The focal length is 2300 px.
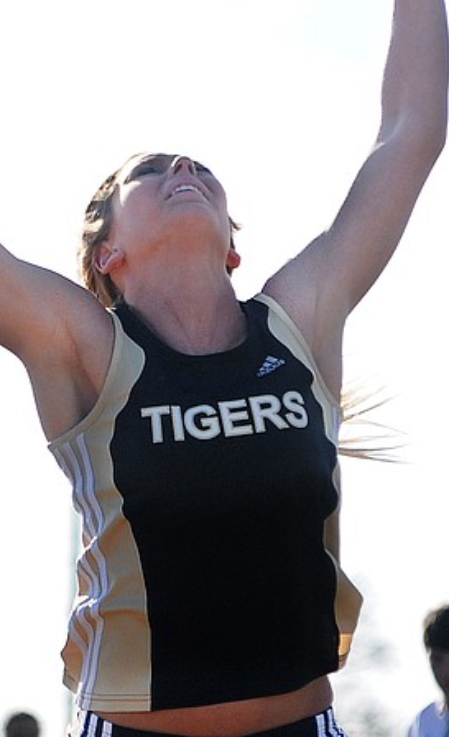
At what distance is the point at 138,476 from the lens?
4.30 metres

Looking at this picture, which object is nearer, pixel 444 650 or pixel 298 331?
pixel 298 331

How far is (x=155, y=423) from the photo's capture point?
171 inches

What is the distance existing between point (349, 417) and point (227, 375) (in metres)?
0.88

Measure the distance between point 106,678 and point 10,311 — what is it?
738mm

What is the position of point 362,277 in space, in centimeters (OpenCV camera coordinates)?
(29, -19, 484)

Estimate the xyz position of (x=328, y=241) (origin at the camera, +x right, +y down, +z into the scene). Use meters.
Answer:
(0.21, -0.26, 4.82)

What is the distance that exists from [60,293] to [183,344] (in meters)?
0.27

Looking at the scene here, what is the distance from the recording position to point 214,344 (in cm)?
458

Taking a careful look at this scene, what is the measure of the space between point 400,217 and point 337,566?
0.84 m

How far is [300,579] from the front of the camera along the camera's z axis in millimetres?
4314

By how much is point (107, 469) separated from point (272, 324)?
49cm

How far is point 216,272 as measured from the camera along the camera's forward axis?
470cm

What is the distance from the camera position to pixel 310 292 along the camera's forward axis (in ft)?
15.5

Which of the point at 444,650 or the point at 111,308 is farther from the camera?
the point at 444,650

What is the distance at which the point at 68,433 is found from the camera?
4464 mm

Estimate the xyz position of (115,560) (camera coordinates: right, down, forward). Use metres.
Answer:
(-0.21, 0.36, 4.34)

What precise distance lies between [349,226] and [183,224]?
0.40 m

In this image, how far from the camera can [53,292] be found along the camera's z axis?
4.49m

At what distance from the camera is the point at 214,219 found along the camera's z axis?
184 inches
